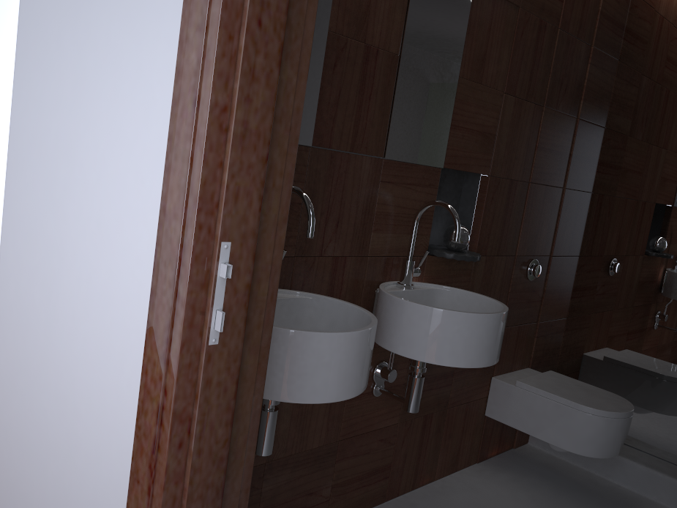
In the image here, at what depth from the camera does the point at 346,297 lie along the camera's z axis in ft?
6.78

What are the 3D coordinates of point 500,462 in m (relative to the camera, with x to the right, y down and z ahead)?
(0.74, 0.95, 2.97)

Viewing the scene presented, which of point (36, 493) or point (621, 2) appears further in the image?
point (621, 2)

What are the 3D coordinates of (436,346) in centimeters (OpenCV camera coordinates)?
(29, 27, 189)

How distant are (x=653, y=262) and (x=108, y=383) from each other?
2633mm

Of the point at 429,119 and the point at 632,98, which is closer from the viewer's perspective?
the point at 429,119

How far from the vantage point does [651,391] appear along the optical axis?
2966 mm

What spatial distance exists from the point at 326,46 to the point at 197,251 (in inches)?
44.8

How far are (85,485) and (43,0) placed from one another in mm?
909

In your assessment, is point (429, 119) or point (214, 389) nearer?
point (214, 389)

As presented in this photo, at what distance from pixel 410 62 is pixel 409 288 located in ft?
2.39

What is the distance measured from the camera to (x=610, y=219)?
10.2 ft

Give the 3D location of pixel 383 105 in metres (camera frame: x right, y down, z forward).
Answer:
(0.14, -0.46, 2.00)

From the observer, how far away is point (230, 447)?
0.95 meters

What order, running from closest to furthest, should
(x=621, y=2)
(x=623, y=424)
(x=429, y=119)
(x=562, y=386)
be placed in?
(x=429, y=119) → (x=623, y=424) → (x=562, y=386) → (x=621, y=2)

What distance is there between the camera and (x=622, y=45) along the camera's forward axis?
3057 mm

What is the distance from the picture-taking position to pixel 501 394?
9.20ft

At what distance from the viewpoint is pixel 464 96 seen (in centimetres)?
229

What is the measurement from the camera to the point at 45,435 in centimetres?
125

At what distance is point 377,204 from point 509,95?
0.81m

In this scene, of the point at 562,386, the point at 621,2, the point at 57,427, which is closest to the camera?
the point at 57,427

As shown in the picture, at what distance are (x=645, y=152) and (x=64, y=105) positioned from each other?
2.64m

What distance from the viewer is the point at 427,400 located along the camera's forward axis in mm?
2521
